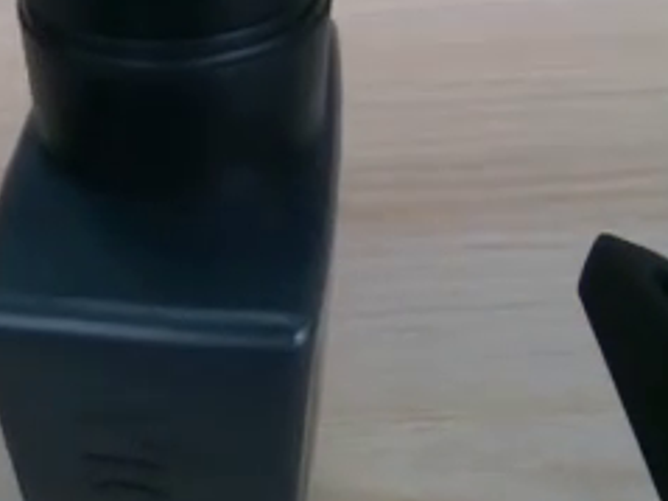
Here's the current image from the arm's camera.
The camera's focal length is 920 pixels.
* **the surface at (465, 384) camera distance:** 0.193 metres
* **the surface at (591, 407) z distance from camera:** 0.192 metres
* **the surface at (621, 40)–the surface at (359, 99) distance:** 0.084 metres
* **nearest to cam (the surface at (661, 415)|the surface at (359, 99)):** The surface at (661, 415)
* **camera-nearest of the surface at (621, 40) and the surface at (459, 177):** The surface at (459, 177)
